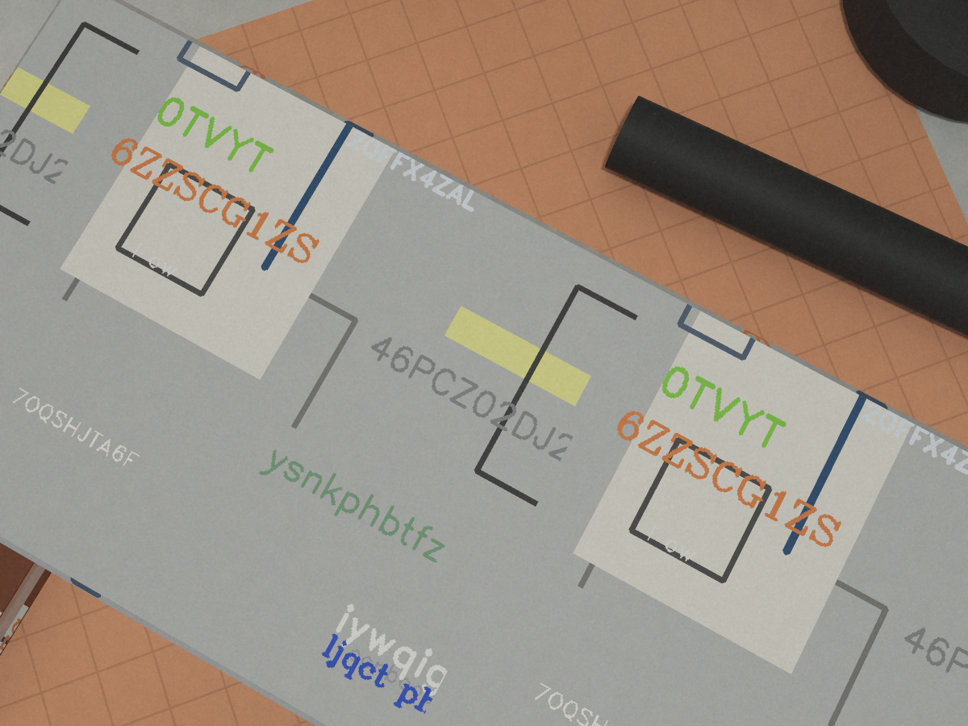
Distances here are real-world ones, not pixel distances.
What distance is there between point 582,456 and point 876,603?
3.6 centimetres

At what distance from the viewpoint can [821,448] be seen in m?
0.114

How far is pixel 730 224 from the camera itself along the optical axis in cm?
32.5

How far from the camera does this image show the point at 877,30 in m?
0.326

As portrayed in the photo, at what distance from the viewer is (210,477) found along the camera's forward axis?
0.374 ft

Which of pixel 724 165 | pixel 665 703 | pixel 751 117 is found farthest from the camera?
pixel 751 117

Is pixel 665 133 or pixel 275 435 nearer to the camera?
pixel 275 435

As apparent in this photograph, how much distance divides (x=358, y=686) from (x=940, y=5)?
11.47 inches

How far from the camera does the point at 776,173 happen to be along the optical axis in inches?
12.30

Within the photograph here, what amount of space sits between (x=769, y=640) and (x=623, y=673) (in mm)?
17

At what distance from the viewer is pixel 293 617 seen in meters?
0.112

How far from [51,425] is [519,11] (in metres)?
0.273

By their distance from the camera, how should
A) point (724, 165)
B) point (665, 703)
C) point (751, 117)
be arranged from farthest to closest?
point (751, 117), point (724, 165), point (665, 703)

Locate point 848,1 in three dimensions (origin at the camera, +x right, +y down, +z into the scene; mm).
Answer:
(123, -122, 339)

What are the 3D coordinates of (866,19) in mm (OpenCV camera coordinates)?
(125, -112, 329)

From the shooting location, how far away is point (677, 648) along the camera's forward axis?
0.365 ft

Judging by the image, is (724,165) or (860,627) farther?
(724,165)

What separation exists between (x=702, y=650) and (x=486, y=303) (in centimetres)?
4.6

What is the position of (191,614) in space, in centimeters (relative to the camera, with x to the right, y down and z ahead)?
(-3.2, 2.8, 11.2)

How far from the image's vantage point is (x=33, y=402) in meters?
0.115

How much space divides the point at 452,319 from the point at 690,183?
0.711ft

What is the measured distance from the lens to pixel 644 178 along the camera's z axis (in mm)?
322
